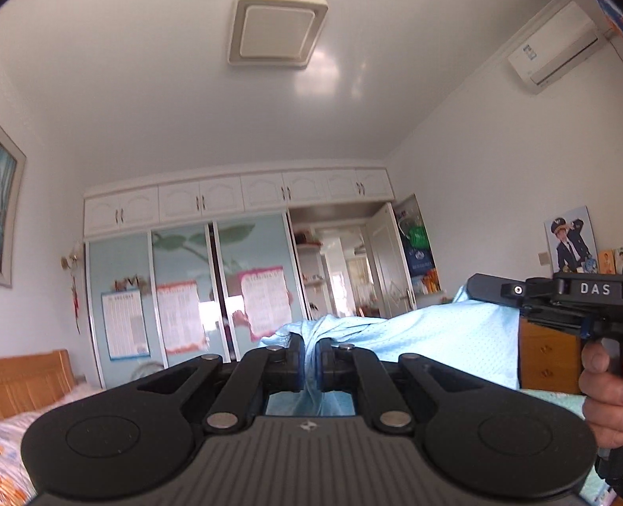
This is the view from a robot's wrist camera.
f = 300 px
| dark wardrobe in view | No. |
| the wardrobe at (177, 261) camera depth | 8 ft. |
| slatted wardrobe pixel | Not found. |
